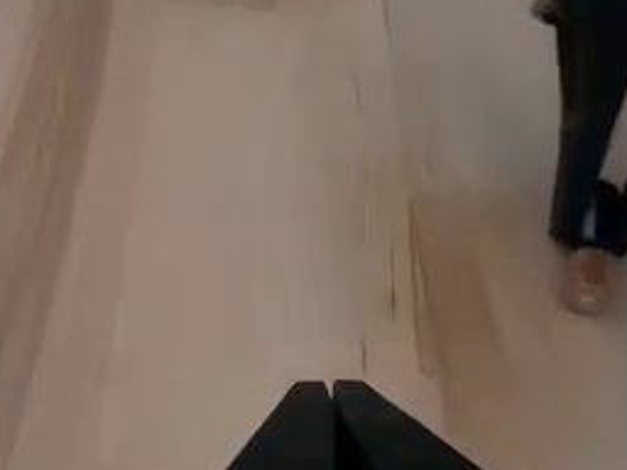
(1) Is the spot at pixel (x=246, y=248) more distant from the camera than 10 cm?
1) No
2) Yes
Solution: 2) Yes
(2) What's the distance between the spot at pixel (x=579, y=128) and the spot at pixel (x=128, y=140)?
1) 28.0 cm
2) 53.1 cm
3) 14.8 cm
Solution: 3) 14.8 cm
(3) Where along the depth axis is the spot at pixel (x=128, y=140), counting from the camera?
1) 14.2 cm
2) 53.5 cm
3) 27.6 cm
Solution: 3) 27.6 cm
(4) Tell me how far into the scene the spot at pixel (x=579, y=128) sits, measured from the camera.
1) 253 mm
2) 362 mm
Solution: 1) 253 mm
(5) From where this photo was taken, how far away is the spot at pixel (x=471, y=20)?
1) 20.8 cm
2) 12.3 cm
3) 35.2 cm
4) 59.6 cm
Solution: 3) 35.2 cm
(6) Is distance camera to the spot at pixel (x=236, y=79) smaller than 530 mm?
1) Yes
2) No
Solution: 1) Yes
